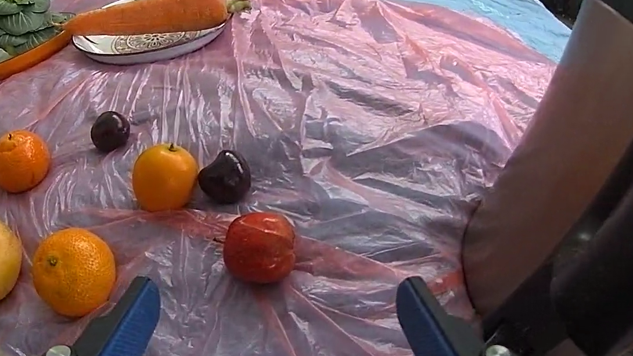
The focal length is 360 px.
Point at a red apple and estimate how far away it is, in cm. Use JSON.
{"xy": [259, 248], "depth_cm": 15.7}
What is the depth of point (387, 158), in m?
0.214
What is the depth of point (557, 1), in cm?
106.3
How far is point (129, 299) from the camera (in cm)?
9.3
